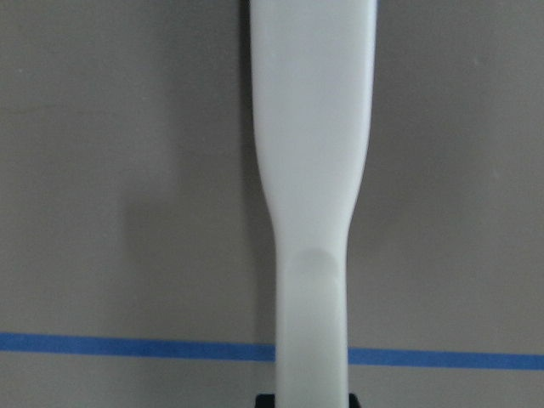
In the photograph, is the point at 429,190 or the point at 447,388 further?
the point at 447,388

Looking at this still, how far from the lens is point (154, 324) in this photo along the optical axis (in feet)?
0.651

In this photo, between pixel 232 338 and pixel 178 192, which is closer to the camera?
pixel 178 192

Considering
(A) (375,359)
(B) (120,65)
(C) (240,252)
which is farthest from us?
(A) (375,359)

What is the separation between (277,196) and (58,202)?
0.343 ft

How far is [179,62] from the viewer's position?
17.1 cm

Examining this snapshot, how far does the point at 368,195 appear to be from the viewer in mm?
193

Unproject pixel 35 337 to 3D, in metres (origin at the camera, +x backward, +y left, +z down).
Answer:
(-0.194, 0.118, 0.067)

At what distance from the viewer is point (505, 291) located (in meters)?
0.213

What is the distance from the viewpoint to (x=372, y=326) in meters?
0.210

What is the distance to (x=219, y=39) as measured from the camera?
0.170 metres

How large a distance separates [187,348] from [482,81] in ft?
0.642

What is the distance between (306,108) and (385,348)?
0.143m

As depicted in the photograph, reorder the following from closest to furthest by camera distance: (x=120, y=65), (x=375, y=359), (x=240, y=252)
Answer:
(x=120, y=65) < (x=240, y=252) < (x=375, y=359)

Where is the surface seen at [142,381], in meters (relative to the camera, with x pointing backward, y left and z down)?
(-0.205, 0.068, 0.093)

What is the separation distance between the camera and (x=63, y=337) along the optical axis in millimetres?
195

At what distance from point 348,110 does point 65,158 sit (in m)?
0.125

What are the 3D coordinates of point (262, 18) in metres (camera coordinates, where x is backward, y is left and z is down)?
(-0.146, 0.004, -0.069)

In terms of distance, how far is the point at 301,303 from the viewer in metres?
0.147

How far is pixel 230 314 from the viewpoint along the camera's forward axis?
0.201 metres

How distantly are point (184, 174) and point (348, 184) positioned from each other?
77mm

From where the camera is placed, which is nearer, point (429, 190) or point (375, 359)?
point (429, 190)
